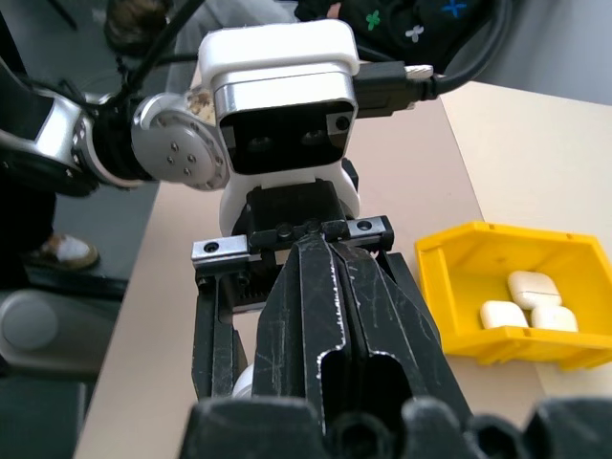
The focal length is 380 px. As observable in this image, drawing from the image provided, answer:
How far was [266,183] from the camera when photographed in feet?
0.480

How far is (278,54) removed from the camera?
0.103 meters

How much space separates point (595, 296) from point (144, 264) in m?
0.425

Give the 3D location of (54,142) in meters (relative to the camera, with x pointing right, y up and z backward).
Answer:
(-0.170, 0.059, -0.257)

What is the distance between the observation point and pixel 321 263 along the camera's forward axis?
0.244 feet

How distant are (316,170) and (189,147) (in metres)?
0.107

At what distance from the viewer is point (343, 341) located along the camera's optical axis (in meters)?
0.059

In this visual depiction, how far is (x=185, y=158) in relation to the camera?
0.744 feet

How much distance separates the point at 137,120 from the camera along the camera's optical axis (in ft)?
0.741

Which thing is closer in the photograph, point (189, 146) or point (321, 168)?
point (321, 168)

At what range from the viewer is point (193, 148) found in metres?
0.220

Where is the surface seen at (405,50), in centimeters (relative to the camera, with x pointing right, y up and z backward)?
(26.7, 45.9, -97.7)

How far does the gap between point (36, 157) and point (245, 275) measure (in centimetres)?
20.5

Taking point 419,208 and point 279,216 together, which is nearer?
point 279,216

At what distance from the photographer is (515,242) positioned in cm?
35.8

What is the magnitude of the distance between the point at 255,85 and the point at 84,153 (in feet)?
0.681

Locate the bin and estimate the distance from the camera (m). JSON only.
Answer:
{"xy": [498, 287], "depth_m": 0.395}

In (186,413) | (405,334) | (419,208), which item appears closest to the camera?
(405,334)
